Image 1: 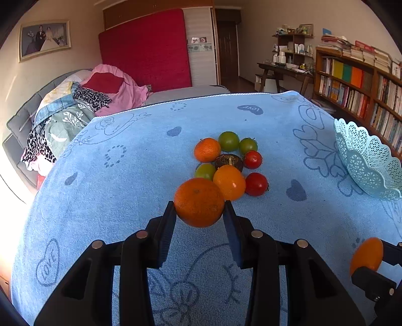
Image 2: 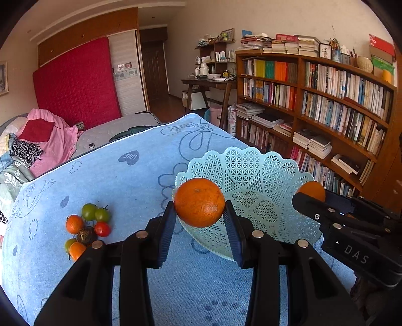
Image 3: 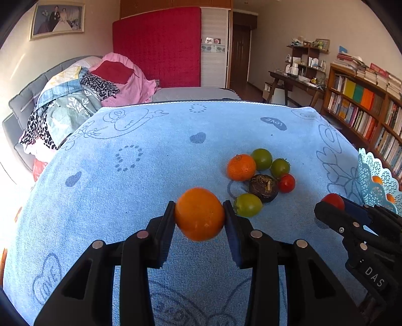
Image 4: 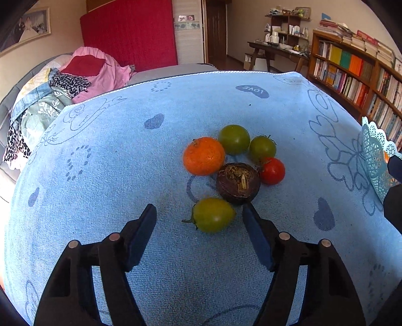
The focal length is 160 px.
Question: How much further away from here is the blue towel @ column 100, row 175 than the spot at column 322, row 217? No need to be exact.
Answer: 4 cm

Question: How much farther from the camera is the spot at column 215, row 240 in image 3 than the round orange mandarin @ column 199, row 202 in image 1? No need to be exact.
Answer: 4 cm

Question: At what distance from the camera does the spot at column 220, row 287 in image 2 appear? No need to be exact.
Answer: 14 cm

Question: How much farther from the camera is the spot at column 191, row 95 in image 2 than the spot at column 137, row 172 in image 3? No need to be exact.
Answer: 245 cm

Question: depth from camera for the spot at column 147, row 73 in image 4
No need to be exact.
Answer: 165 cm

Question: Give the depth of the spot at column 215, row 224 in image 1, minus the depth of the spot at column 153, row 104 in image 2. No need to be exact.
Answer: -392 cm

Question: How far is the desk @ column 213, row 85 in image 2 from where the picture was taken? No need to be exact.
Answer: 163 cm

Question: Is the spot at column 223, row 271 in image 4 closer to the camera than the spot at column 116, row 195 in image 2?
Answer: Yes

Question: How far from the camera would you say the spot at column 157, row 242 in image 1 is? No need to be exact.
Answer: 7 cm

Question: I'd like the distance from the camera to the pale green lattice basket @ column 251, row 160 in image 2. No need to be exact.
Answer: 28 cm

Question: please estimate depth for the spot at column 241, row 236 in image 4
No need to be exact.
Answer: 11 cm

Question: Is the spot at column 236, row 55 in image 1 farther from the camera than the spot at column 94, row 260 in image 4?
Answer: Yes

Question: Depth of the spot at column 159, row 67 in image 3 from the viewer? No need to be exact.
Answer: 245 cm

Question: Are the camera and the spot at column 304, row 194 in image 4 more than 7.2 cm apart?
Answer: Yes

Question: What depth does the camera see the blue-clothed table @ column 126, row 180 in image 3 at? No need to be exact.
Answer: 20 cm

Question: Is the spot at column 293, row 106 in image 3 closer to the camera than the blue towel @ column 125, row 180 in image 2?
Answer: No

